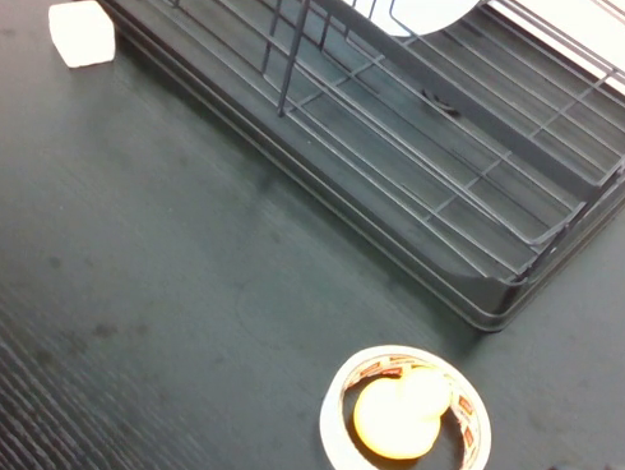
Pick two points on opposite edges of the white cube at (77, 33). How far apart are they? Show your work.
Real span ≈ 4.4 cm
Opposite edges: (52, 38), (114, 26)
Span in the image = √((114 - 52)² + (38 - 26)²) = 63 px
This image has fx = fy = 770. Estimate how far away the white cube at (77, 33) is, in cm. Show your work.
Distance = focal length × real span / span in the image = 770 × 4.4 / 63 = 53.8 cm
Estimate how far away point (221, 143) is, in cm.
53.3
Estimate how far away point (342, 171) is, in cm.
52.4
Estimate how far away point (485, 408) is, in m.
0.456
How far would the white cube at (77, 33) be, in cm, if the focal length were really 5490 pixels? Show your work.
Distance = focal length × real span / span in the image = 5490 × 4.4 / 63 = 383.4 cm
